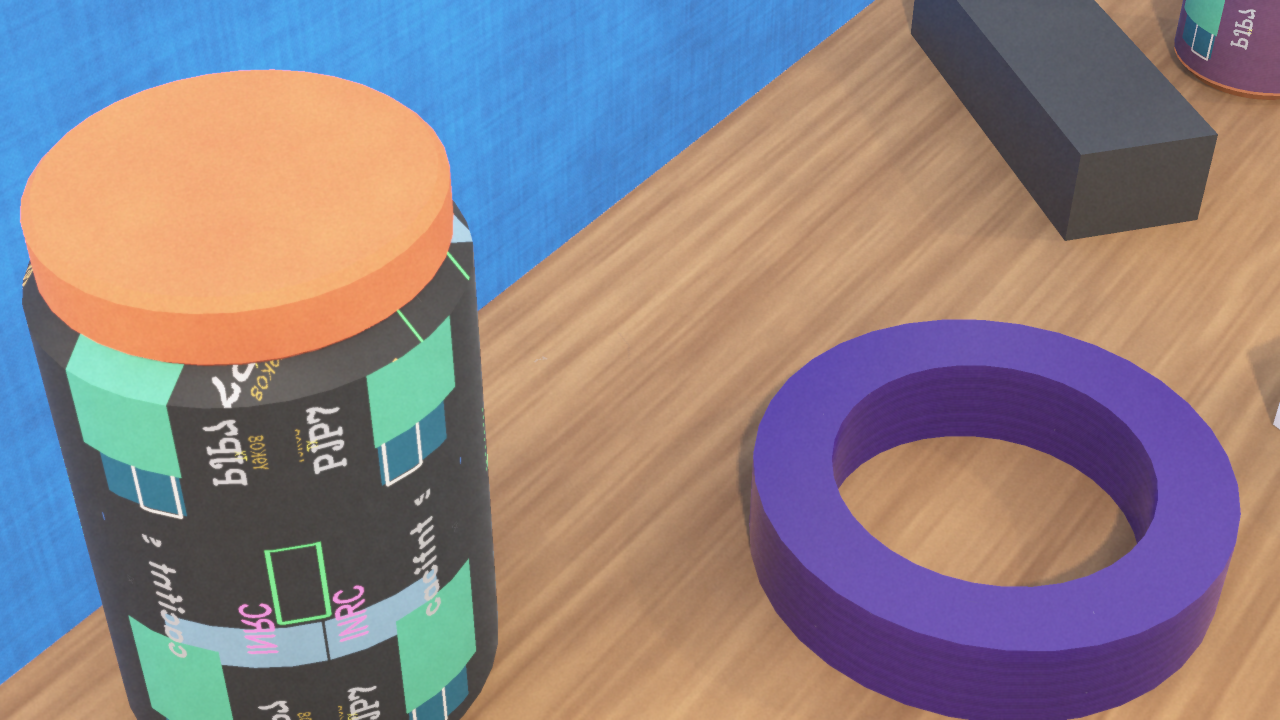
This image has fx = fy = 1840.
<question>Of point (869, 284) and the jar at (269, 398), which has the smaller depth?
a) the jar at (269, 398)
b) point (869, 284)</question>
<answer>a</answer>
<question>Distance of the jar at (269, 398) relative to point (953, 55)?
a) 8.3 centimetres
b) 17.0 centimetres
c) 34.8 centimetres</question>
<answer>c</answer>
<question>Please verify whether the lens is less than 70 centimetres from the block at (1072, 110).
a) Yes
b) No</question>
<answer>a</answer>
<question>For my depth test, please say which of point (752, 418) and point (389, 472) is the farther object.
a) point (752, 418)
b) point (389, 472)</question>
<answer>a</answer>
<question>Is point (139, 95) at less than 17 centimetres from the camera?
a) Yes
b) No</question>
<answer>b</answer>
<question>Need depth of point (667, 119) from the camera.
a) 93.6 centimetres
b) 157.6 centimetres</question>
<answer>a</answer>
